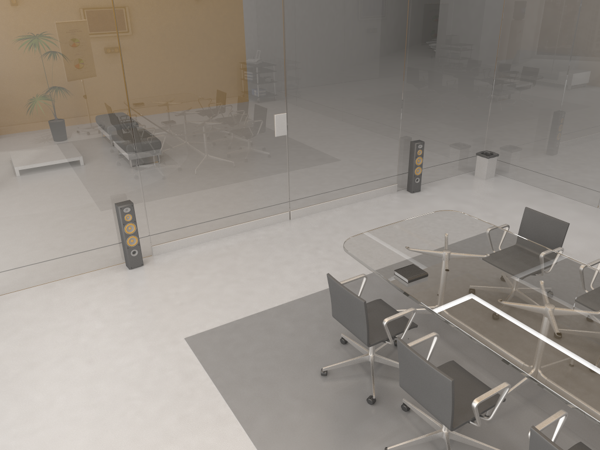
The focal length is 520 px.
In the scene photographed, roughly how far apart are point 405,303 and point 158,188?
108 inches

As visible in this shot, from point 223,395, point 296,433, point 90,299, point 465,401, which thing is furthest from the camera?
point 90,299

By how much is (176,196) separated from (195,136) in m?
0.67

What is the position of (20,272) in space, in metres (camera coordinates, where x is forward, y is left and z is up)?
(4.96, 2.67, -0.46)

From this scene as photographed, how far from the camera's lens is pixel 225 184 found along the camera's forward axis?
5764 mm

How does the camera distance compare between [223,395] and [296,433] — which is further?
[223,395]

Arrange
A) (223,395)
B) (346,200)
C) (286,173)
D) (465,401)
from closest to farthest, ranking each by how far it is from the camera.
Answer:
(465,401), (223,395), (286,173), (346,200)

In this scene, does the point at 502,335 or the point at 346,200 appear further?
the point at 346,200

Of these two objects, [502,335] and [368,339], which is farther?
[368,339]

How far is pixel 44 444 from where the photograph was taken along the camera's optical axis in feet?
10.9

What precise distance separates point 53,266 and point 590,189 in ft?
20.8

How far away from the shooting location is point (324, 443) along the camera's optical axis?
129 inches

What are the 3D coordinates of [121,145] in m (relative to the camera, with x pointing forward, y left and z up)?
(5.03, 1.73, 0.77)

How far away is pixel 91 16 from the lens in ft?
14.8

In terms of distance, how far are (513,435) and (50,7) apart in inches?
188

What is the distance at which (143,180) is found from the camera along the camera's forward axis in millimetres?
5261

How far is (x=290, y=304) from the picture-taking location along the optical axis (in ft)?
15.4

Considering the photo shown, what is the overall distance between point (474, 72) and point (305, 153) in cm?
284

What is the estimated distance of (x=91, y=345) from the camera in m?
4.23

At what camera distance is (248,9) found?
17.1 feet

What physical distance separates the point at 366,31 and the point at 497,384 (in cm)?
413

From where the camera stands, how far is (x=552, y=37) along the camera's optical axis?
21.5 feet

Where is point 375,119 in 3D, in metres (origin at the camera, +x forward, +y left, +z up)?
(6.54, -0.95, 1.33)
